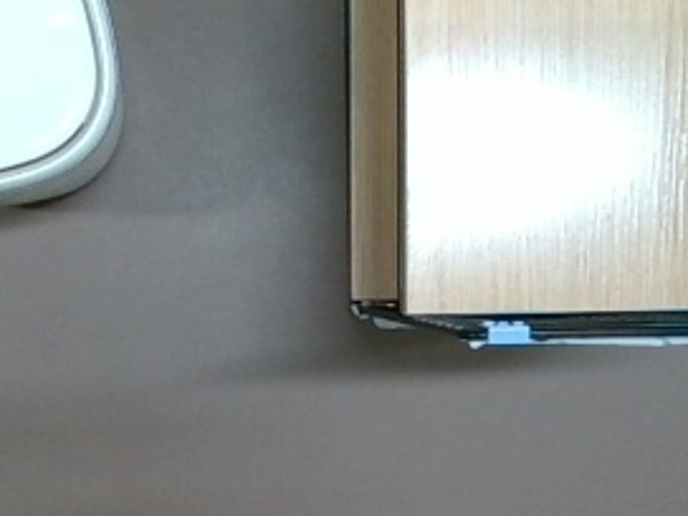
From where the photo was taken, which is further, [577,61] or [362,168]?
[362,168]

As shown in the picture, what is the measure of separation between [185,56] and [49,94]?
6.27 inches

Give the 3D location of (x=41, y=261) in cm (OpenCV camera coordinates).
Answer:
(-18.7, 0.2, 58.8)

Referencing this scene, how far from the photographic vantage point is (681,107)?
18.81 inches

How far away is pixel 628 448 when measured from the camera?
25.25 inches

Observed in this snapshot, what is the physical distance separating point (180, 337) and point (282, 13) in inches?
8.20

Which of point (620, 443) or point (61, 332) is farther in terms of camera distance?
point (620, 443)

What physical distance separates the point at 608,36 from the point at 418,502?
0.302m

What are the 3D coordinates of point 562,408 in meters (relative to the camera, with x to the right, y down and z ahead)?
(0.136, 0.096, 0.635)

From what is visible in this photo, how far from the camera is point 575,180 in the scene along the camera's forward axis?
1.540 ft

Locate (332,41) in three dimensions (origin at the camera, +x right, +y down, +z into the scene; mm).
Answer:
(-9, -132, 619)

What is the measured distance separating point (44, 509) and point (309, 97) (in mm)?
307

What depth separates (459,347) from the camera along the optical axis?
0.626 m

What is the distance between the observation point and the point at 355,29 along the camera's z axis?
23.91 inches

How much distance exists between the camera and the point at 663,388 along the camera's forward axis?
645 millimetres

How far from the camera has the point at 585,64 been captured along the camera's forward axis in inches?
18.54

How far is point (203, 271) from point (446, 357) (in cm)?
16.2

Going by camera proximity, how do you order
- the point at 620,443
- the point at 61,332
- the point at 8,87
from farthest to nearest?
the point at 620,443 > the point at 61,332 > the point at 8,87

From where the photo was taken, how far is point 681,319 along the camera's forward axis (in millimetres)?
476

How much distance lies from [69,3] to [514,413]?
364mm

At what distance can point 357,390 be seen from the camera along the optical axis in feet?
2.022

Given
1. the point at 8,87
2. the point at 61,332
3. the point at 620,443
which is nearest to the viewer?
the point at 8,87

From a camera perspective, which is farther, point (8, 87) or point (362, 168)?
point (362, 168)
